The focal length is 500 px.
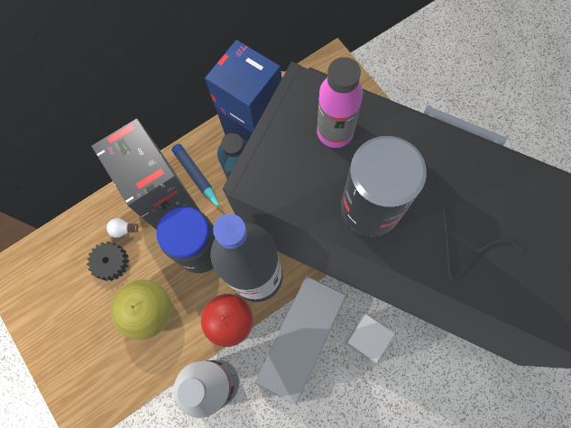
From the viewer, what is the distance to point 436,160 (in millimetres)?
561

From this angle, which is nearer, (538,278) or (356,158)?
(356,158)

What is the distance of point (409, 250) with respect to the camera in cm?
53.4

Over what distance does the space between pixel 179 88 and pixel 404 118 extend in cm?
80.3

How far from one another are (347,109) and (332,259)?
20.9 centimetres

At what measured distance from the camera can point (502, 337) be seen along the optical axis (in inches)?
22.93

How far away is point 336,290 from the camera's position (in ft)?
2.331

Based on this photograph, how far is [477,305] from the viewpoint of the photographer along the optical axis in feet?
1.695

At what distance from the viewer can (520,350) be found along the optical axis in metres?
0.604

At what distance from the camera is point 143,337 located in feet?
2.243

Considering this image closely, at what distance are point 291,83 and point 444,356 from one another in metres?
0.439

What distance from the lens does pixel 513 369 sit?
2.314 ft

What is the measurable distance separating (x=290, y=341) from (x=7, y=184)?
0.837m

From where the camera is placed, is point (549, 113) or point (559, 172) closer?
point (559, 172)

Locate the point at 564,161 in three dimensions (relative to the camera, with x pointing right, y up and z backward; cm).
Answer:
(44.0, 8.3, -78.6)

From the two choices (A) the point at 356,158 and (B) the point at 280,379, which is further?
(B) the point at 280,379

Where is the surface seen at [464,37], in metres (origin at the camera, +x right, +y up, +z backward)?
(0.306, 0.303, -0.852)
